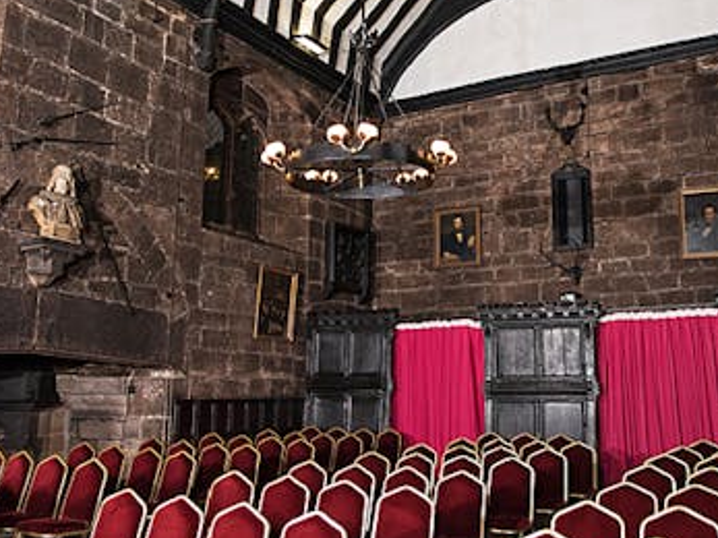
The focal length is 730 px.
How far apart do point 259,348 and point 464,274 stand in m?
3.55

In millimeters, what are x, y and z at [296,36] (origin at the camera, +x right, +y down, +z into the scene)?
(-846, -3225, 10061)

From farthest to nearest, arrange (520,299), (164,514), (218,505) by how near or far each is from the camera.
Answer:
1. (520,299)
2. (218,505)
3. (164,514)

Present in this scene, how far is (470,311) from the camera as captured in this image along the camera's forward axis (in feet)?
35.7

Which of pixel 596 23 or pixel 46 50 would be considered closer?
pixel 46 50

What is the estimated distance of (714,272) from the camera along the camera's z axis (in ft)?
30.9

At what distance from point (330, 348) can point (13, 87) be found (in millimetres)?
5187

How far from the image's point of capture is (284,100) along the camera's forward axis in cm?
1067

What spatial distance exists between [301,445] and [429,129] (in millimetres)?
6692

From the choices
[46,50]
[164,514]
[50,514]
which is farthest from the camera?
[46,50]

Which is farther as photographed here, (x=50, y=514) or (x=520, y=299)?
(x=520, y=299)

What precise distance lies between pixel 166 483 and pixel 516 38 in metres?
8.78

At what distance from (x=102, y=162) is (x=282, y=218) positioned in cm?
340

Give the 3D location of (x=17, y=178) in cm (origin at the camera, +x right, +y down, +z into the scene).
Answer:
(-304, -81, 666)

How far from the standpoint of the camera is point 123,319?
299 inches

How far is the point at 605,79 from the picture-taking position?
1061cm

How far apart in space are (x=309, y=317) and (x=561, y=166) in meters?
4.35

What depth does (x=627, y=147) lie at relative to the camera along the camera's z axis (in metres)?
10.3

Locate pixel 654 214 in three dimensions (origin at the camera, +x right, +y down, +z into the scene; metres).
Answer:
(4.12, -0.77, 9.94)

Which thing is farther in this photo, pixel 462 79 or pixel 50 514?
pixel 462 79

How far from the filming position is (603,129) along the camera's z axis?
10.5m

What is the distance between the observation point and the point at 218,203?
385 inches

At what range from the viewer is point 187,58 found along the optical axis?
28.7 feet
